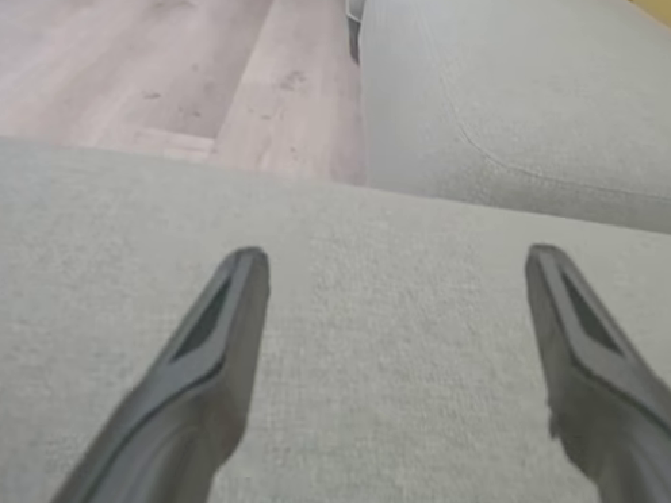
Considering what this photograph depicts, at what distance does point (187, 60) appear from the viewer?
154.2cm

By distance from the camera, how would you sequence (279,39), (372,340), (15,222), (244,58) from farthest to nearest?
1. (279,39)
2. (244,58)
3. (15,222)
4. (372,340)

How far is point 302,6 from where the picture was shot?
2.119 meters

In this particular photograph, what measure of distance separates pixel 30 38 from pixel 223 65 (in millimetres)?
416

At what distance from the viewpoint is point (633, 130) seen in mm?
618

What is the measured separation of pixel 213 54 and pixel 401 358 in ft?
4.775

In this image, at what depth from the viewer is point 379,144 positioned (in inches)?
34.77

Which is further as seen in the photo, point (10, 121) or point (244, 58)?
point (244, 58)

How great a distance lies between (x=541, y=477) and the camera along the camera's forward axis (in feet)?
0.734

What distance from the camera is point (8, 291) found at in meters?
0.269

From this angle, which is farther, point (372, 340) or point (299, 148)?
point (299, 148)

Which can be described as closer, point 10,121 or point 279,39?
point 10,121

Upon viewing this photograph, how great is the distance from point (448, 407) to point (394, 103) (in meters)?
0.656

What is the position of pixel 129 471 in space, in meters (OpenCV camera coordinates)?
(-0.021, 0.022, 0.069)

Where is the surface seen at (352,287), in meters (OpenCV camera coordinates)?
(0.008, 0.016, 0.301)

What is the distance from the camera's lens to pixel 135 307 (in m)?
0.269

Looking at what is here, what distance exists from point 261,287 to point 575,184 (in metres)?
0.512

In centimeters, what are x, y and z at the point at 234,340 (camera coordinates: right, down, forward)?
(-1.3, 1.1, 8.8)

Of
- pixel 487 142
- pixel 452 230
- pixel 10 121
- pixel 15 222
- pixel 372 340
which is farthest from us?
pixel 10 121

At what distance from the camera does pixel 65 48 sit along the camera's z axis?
4.793 ft

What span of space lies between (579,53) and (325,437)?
73.3 centimetres

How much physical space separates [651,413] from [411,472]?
0.159 meters

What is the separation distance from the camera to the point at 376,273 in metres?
0.313
